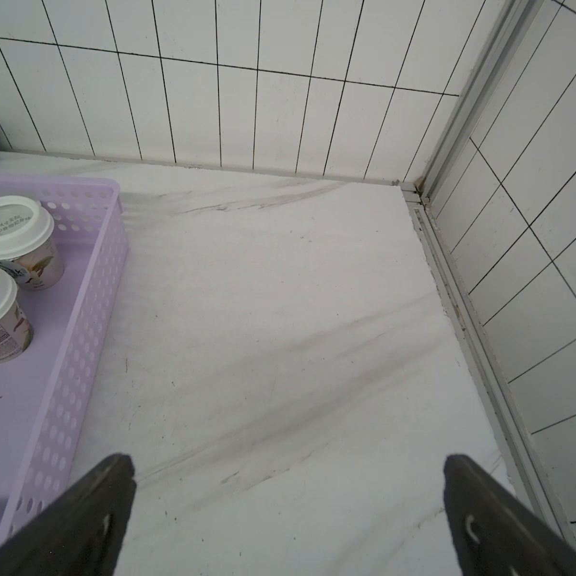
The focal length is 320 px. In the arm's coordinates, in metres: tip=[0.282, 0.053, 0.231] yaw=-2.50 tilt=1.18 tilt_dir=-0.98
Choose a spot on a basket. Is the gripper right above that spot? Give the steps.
Basket: pixel (74, 320)
Going straight down, the gripper lands at: (254, 542)
Gap right in the picture: about -0.161 m
Gap up in the picture: about 0.128 m
Picture right, in the arm's axes = (cos(yaw), sin(yaw)) = (cos(-2.50), sin(-2.50)) = (-0.801, -0.598)
Picture up, in the arm's axes = (-sin(yaw), cos(yaw)) = (0.598, -0.801)
Move = gap right * picture right + gap up * picture up = -0.161 * (-0.801, -0.598) + 0.128 * (0.598, -0.801) = (0.206, -0.006) m
New position = tip + move = (0.282, 0.053) + (0.206, -0.006) = (0.488, 0.047) m
Distance to move = sqrt(0.206^2 + (-0.006)^2) = 0.206 m
Lined up (within 0.02 m)? 0.206 >= 0.02, so no
